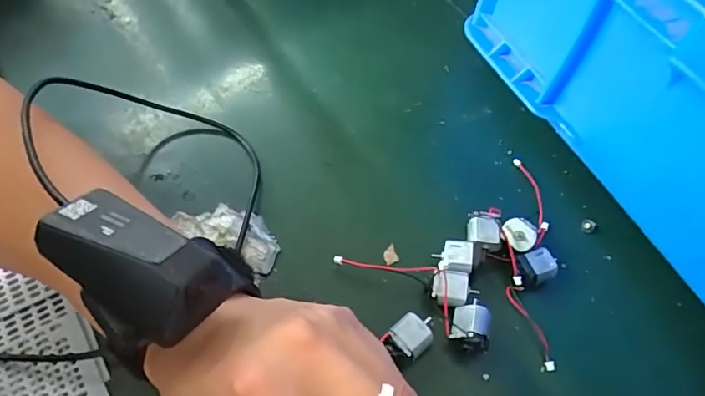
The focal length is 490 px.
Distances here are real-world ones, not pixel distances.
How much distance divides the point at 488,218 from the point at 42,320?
9.93 inches

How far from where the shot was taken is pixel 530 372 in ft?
0.861

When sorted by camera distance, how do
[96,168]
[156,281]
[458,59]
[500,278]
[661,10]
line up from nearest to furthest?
[156,281], [661,10], [96,168], [500,278], [458,59]

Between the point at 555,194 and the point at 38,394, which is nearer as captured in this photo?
the point at 38,394

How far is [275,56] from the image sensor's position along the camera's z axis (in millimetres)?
390

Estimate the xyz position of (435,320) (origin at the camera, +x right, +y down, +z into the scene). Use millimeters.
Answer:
(46, 68, 274)

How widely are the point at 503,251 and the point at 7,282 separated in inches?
11.00

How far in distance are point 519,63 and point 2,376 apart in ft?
1.142

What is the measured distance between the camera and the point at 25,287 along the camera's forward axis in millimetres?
270

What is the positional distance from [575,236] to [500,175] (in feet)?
0.196

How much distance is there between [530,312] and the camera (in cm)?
28.2

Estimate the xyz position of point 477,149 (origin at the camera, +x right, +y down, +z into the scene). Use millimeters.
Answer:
(85, -33, 336)

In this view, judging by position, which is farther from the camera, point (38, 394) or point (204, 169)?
point (204, 169)

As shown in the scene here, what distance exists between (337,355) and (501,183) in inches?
7.79

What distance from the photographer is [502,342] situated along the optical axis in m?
0.263

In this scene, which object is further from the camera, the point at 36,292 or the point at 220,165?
the point at 220,165

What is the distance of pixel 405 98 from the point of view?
1.177 feet

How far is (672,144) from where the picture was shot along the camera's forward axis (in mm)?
264

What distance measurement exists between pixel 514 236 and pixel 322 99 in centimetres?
17.5

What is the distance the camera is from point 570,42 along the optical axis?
28.7cm

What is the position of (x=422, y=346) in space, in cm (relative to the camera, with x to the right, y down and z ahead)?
(3.6, 7.6, 25.5)

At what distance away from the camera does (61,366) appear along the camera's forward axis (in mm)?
250

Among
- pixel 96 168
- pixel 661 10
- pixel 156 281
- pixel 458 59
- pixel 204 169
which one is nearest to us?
pixel 156 281
